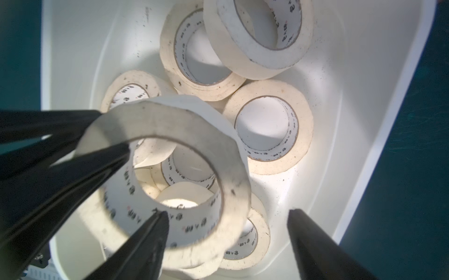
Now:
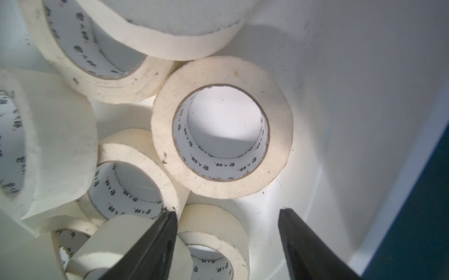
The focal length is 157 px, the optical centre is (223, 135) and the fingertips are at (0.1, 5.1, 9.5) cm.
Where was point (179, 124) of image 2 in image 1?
[237, 119]
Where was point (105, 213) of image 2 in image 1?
[168, 180]
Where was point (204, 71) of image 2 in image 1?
[263, 87]
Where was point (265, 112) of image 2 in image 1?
[297, 115]
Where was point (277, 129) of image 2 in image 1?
[303, 128]
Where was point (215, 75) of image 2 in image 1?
[269, 90]
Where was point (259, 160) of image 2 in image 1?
[288, 149]
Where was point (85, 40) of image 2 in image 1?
[183, 59]
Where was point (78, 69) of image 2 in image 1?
[184, 76]
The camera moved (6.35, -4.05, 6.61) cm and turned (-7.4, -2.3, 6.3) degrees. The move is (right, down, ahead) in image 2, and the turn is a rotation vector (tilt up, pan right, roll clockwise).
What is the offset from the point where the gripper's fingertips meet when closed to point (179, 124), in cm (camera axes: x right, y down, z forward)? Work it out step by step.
Same point in image 1: (237, 119)
Lens distortion: small
With the camera's turn undone = (237, 119) rotated by (7.4, 2.3, -6.3) degrees = (241, 96)
Shift in x = 241 − 179 = 62 px
Pixels from centre = 241 − 223 = 18 px
Depth = (focal length × move right − pixels from centre × move ahead) / shift = (157 × 6.35 − 18 × 6.61) / 62 = (996.95 − 118.98) / 62 = 877.97 / 62 = 14.2 cm
Right of the camera = (x − centre x) × depth / focal length = (179 − 223) × 14.2 / 157 = -4.0 cm
Down from the camera = (y − centre y) × depth / focal length = (124 − 135) × 14.2 / 157 = -1.0 cm
From the fingertips = (right, down, depth) − fingertips = (-4.0, -1.0, 14.2) − (0.1, 5.1, 9.5) = (-4.1, -6.1, 4.7) cm
Between the fingers? no
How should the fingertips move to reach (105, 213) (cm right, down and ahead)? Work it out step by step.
Same point in image 1: (168, 180)
Lens distortion: small
With the camera's turn undone = (168, 180) rotated by (7.4, 2.3, -6.3) degrees = (180, 163)
Shift in x = 180 − 105 = 75 px
Pixels from centre = 180 − 223 = -43 px
Depth = (focal length × move right − pixels from centre × move ahead) / shift = (157 × 6.35 − (-43) × 6.61) / 75 = (996.95 − (-284.23)) / 75 = 1281.18 / 75 = 17.1 cm
Right of the camera ≈ -12.8 cm
Down from the camera ≈ 7.9 cm
From the fingertips = (right, down, depth) − fingertips = (-12.8, 7.9, 17.1) − (0.1, 5.1, 9.5) = (-12.9, 2.8, 7.6) cm
Between the fingers? no
